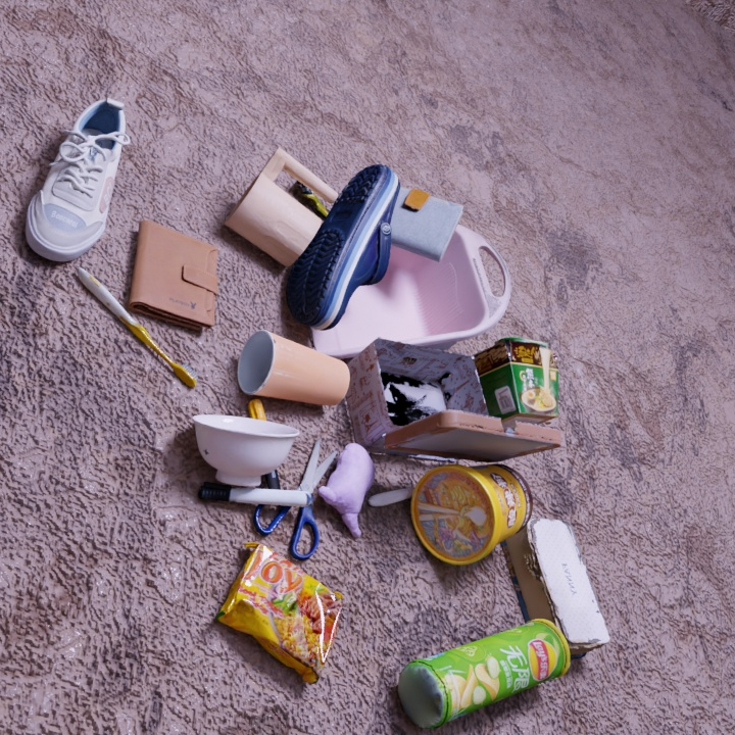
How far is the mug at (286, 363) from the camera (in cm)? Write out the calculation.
Opposite edges: (238, 360), (350, 376)
Real span across the view ≈ 13.7 cm
Span in the image = sqrt((350 - 238)^2 + (376 - 360)^2) = 113 px
Focal length ≈ 940 px
Distance = focal length * real span / span in the image = 940 * 13.7 / 113 = 114.0 cm
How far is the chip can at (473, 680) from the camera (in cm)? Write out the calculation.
Opposite edges: (401, 704), (564, 637)
Real span across the view ≈ 19.6 cm
Span in the image = sqrt((564 - 401)^2 + (704 - 637)^2) = 176 px
Distance = focal length * real span / span in the image = 940 * 19.6 / 176 = 104.7 cm
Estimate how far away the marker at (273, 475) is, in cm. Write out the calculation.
Opposite edges: (253, 398), (272, 488)
Real span across the view ≈ 10.6 cm
Span in the image = sqrt((272 - 253)^2 + (488 - 398)^2) = 92 px
Distance = focal length * real span / span in the image = 940 * 10.6 / 92 = 108.3 cm
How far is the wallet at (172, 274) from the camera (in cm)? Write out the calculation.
Opposite edges: (172, 228), (172, 322)
Real span across the view ≈ 11.4 cm
Span in the image = 322 - 228 = 94 px
Distance = focal length * real span / span in the image = 940 * 11.4 / 94 = 114.0 cm
